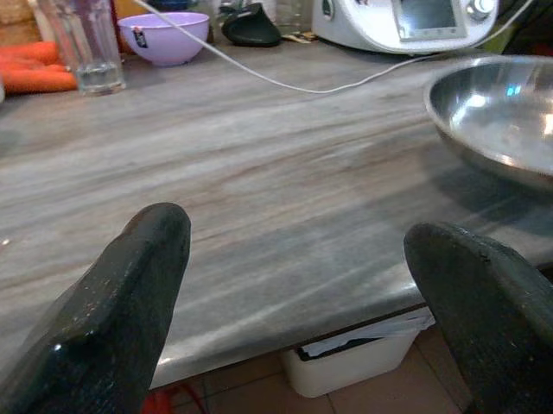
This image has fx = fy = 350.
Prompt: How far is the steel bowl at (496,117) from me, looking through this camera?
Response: 0.279 m

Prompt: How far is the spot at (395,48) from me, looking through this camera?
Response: 0.526 m

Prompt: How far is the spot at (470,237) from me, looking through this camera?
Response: 0.084 m

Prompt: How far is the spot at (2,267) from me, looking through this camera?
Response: 0.201 m

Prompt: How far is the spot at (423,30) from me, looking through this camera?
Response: 0.532 m

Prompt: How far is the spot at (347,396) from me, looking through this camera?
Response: 0.830 m

